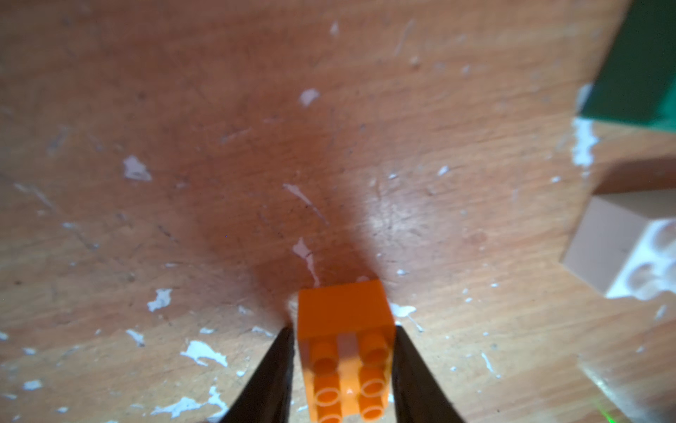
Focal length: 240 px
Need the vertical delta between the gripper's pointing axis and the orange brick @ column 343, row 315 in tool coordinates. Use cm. Up: 2.0 centimetres.
